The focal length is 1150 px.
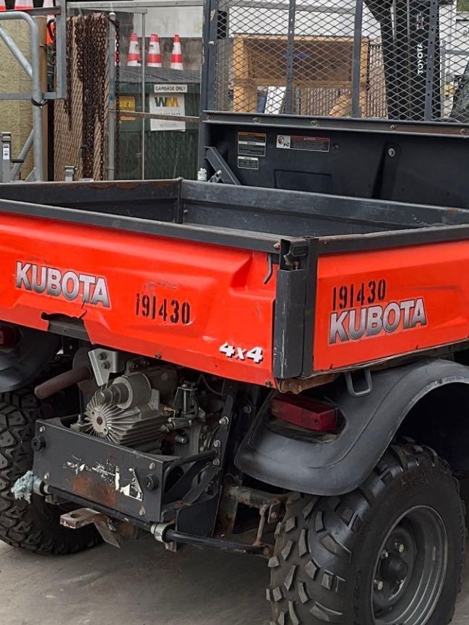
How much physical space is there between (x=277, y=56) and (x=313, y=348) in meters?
1.97

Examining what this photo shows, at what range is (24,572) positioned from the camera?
4.22 metres

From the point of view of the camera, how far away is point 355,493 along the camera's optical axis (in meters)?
3.22

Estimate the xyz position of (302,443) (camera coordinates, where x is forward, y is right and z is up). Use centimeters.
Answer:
(321, 19, -36)

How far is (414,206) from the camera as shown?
13.2ft

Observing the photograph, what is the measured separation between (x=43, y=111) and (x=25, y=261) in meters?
7.78

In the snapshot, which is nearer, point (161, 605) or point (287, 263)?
point (287, 263)

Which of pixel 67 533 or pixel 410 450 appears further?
pixel 67 533

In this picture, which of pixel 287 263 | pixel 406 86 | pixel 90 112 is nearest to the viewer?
pixel 287 263

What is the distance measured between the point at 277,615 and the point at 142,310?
0.93 m

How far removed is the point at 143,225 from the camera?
3.19 meters

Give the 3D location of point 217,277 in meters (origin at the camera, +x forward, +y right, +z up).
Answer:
(3.00, -0.04, 0.09)

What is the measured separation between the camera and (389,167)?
169 inches

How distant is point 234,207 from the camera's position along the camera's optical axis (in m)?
4.67

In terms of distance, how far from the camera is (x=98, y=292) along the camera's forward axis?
3.34 meters

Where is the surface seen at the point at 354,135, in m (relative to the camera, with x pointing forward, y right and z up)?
(4.36, 0.46, 0.68)

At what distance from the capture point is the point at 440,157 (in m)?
4.14

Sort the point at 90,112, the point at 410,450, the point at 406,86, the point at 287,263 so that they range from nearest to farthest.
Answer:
the point at 287,263 < the point at 410,450 < the point at 406,86 < the point at 90,112

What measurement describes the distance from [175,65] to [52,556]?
7.29 m

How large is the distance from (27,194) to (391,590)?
81.1 inches

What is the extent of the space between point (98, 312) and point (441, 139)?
5.00ft

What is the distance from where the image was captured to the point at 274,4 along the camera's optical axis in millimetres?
4435

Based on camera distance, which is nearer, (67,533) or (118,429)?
(118,429)
